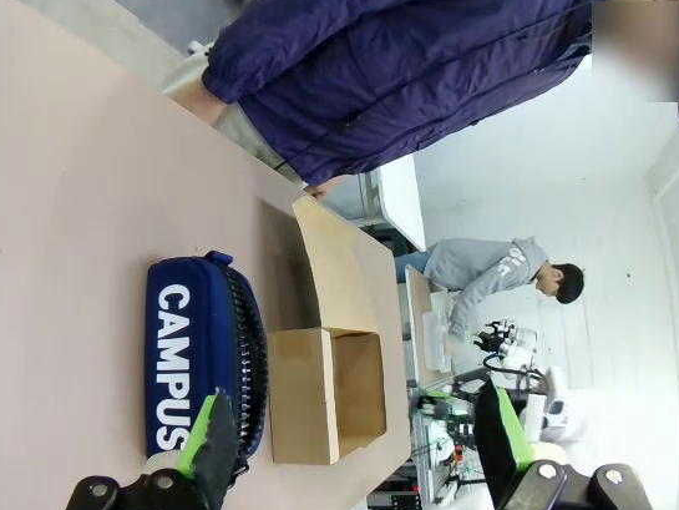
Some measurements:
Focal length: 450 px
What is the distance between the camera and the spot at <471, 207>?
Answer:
3649 millimetres.
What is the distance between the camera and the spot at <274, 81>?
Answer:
676 millimetres.
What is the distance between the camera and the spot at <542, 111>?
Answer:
2601 millimetres.
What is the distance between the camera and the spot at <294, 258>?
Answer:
730 millimetres.
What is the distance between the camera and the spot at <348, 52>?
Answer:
607 millimetres.
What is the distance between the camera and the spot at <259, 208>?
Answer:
656 millimetres.
